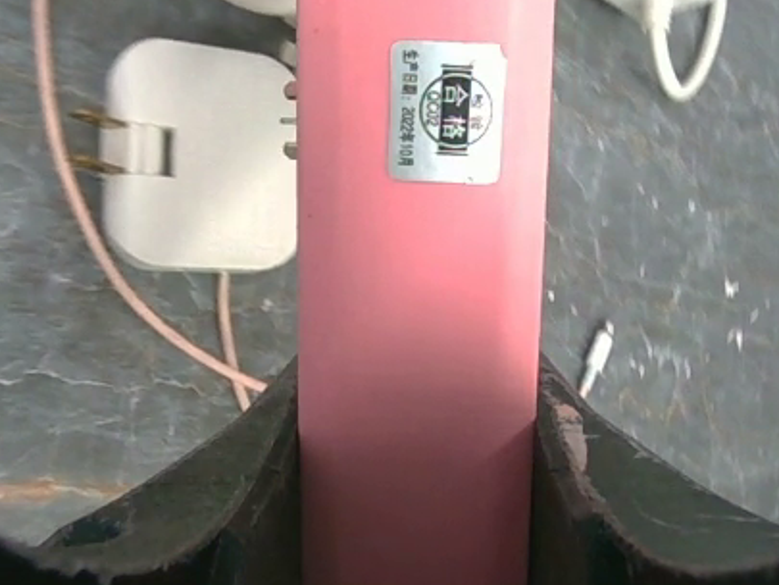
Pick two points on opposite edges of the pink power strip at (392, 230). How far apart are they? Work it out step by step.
Real size ≈ 3.0 cm
Edge pixels: (301, 230), (543, 230)
Size in pixels = 543 − 301 = 242 px
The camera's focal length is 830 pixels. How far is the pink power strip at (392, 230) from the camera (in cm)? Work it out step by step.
Depth = focal length × real size / size in pixels = 830 × 3.0 / 242 = 10.3 cm
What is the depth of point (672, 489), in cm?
8.5
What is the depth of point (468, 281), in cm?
10.1
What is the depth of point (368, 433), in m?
0.10
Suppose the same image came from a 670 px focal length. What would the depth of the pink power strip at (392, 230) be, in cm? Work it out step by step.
Depth = focal length × real size / size in pixels = 670 × 3.0 / 242 = 8.3 cm
